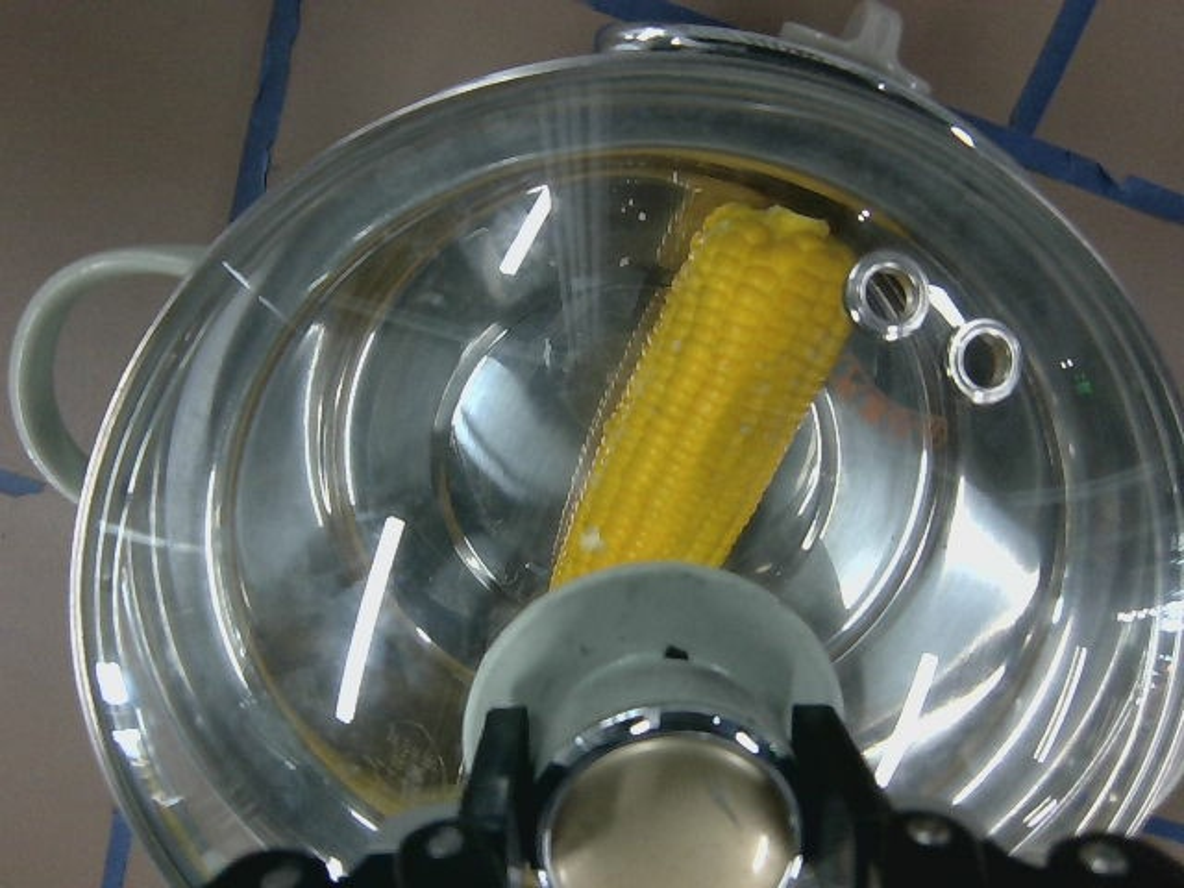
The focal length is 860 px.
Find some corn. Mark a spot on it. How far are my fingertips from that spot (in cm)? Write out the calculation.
Where the fingertips would meet: pixel (659, 753), depth ≈ 16.0 cm
Corn: pixel (742, 346), depth ≈ 21.6 cm
Ahead = object depth - fingertip depth = 21.6 - 16.0 = 5.6 cm
Right of the fingertips ≈ 2.5 cm
Down from the fingertips ≈ -8.2 cm
Distance = √(ahead² + right² + down²) = √(5.6² + 2.5² + (-8.2)²) = 10.2 cm
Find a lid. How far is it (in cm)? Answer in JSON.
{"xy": [356, 407], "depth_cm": 26.2}
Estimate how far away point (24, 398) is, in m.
0.19
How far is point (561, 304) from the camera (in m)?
0.28
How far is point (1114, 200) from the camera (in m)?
0.29
